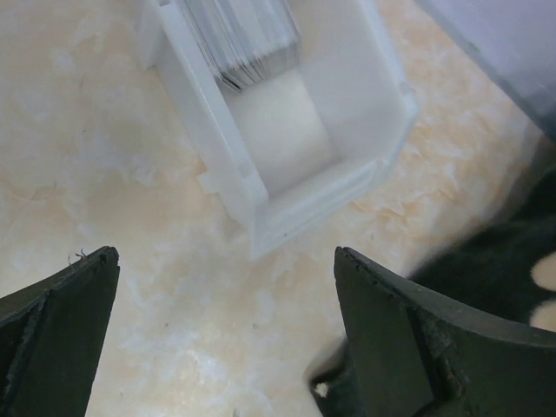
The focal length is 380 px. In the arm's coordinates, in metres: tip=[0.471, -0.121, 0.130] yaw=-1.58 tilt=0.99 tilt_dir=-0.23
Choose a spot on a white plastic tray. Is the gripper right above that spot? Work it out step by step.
White plastic tray: pixel (299, 141)
Going straight down, the gripper lands at: (173, 250)
Gap right in the picture ~ 0.093 m
Gap up in the picture ~ 0.082 m
Picture right, in the arm's axes = (cos(yaw), sin(yaw)) = (cos(-1.58), sin(-1.58)) = (-0.009, -1.000)
Picture up, in the arm's axes = (-sin(yaw), cos(yaw)) = (1.000, -0.009)
Move = gap right * picture right + gap up * picture up = 0.093 * (-0.009, -1.000) + 0.082 * (1.000, -0.009) = (0.081, -0.094) m
Goal = tip + move = (0.471, -0.121) + (0.081, -0.094) = (0.552, -0.215) m
Distance to move = sqrt(0.081**2 + (-0.094)**2) = 0.124 m
Lined up (within 0.02 m)? 0.124 >= 0.02, so no
